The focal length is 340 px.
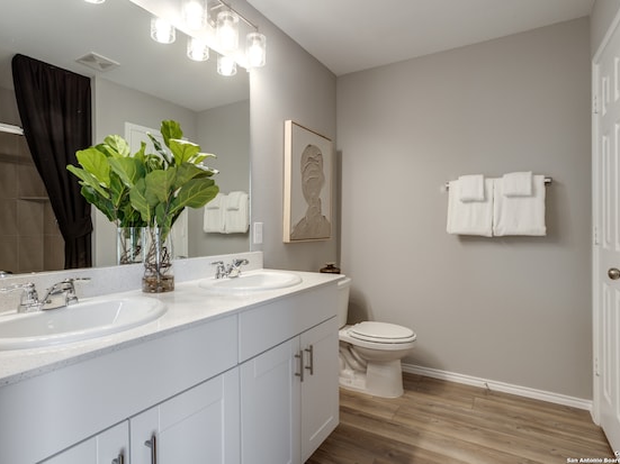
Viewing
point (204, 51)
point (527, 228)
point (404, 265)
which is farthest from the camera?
point (404, 265)

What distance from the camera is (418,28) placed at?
2257 mm

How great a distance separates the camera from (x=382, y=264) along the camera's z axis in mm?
2768

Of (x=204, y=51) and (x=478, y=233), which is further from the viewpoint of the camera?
(x=478, y=233)

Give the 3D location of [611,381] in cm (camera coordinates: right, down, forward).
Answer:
(151, 75, 177)

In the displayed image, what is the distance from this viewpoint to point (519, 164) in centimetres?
230

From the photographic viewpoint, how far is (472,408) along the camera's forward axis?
2.16 metres

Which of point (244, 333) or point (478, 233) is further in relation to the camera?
point (478, 233)

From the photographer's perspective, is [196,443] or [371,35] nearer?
[196,443]

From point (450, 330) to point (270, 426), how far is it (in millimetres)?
1696

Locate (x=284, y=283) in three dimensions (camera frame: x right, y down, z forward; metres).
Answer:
(-0.12, 0.23, 1.52)

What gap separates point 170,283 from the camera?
137 centimetres

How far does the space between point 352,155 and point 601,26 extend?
64.3 inches

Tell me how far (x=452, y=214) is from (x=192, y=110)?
1790 mm

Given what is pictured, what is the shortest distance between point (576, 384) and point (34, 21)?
3233 millimetres

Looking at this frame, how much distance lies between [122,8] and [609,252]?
8.23 feet

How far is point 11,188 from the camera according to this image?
1057mm

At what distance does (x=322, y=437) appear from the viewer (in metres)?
1.68

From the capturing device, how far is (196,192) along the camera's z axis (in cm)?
133

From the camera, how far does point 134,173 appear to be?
1201mm

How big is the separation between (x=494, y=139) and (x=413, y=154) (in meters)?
0.54

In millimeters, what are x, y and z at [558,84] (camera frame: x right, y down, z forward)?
(1552, -922, 2198)

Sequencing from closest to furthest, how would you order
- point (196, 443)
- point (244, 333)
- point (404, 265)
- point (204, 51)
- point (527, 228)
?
point (196, 443) < point (244, 333) < point (204, 51) < point (527, 228) < point (404, 265)
